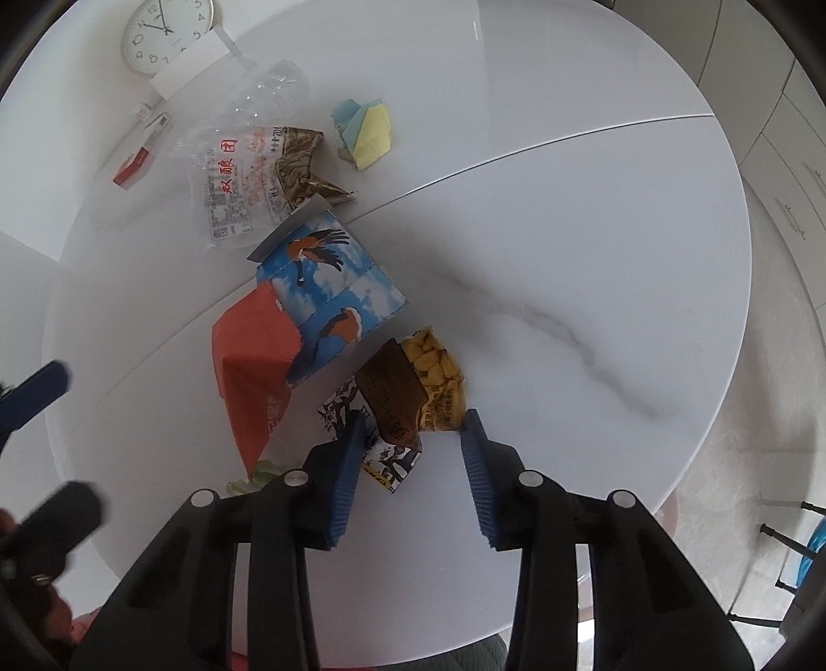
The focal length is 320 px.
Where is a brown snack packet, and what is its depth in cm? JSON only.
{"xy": [440, 373], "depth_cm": 12.0}
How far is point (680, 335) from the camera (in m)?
0.11
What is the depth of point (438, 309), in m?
0.14
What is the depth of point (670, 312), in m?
0.12
